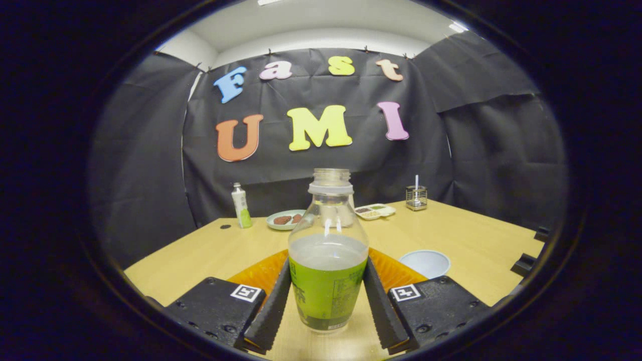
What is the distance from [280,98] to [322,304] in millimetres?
1057

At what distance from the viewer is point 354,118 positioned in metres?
0.851

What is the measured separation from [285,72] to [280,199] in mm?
970

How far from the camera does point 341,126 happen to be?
33.36 inches

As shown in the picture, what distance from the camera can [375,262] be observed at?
10.6 cm

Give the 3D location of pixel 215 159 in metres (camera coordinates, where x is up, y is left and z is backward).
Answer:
(0.170, 0.666, -0.798)

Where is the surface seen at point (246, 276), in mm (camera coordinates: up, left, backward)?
(-73, 54, -82)

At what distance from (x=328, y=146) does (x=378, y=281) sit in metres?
0.821

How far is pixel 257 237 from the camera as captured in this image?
1.604ft

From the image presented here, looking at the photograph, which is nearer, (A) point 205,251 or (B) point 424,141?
(A) point 205,251

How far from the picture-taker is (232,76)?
0.783 meters

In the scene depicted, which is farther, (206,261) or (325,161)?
(325,161)

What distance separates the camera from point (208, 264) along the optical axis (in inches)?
10.58

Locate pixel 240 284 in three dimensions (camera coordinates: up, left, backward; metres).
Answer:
(-0.073, 0.054, -0.071)

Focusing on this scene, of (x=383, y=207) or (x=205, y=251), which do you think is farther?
(x=383, y=207)

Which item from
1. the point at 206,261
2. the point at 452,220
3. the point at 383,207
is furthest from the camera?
the point at 383,207

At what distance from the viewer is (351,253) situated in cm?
9.4

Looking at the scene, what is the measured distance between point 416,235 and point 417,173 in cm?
61.5

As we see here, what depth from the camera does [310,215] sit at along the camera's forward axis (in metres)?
0.110

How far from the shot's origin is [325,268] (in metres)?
0.087

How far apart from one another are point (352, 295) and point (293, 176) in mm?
770

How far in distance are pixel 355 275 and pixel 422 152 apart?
39.62 inches

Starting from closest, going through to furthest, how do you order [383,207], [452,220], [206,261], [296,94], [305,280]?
[305,280] < [206,261] < [452,220] < [383,207] < [296,94]
